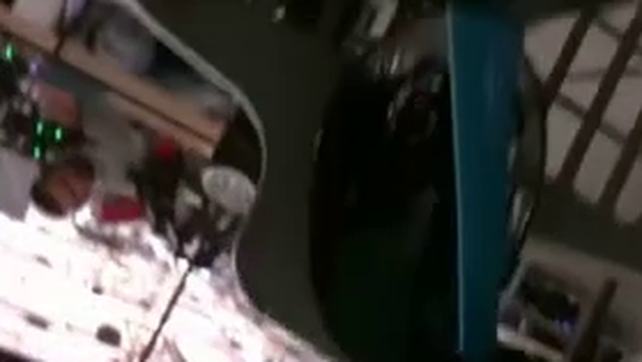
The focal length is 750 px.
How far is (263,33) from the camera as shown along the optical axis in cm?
13.4

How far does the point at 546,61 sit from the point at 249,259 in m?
0.07

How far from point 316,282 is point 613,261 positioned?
0.07 metres

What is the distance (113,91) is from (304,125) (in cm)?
228.4

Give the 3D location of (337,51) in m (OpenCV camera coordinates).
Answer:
(0.003, -0.023, 0.136)

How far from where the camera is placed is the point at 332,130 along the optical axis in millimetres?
136

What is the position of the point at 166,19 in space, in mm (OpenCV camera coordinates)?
(-25, -26, 131)

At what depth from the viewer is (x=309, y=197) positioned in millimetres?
136

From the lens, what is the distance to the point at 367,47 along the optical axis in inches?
5.27

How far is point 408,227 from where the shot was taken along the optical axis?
5.21 inches

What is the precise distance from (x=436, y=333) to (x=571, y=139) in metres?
0.05

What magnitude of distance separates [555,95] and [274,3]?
0.192 feet

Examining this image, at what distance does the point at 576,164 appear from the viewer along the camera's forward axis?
0.497 feet

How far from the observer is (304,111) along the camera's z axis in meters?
0.14

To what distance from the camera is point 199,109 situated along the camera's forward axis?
2.39m

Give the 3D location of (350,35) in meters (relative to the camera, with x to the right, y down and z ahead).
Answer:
(0.006, -0.025, 0.135)

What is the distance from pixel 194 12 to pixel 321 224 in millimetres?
42

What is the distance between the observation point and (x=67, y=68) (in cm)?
228.2
